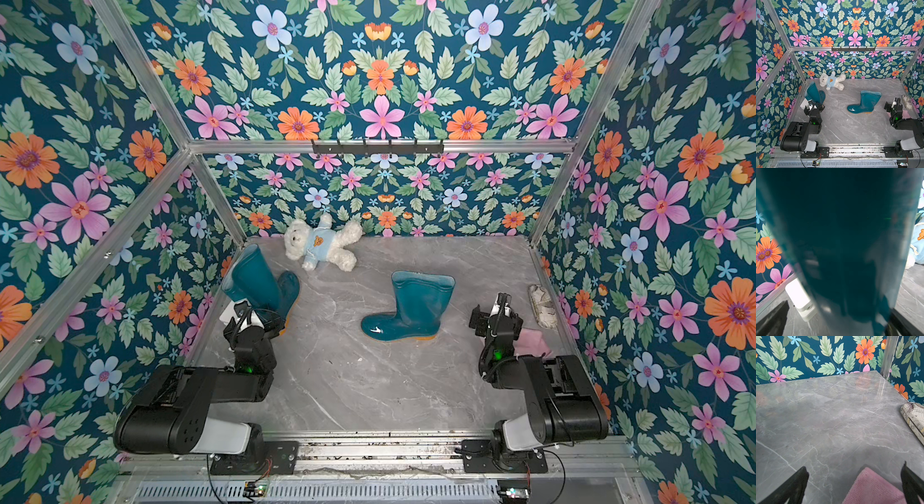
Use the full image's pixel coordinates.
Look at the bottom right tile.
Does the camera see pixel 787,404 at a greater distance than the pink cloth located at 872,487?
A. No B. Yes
B
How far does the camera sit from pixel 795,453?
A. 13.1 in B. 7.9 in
B
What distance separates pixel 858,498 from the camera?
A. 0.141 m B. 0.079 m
A
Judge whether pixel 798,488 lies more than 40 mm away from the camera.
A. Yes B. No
A
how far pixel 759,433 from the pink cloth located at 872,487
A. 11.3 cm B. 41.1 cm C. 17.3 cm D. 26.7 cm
D
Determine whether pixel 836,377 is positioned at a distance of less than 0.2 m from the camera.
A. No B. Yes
A
